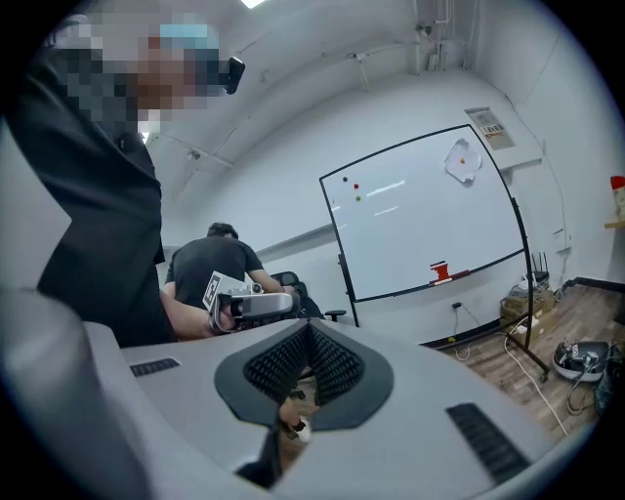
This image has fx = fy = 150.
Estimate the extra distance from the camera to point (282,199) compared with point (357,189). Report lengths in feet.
2.5 ft

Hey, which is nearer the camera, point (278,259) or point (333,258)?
point (333,258)

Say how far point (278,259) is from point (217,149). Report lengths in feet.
5.8 ft

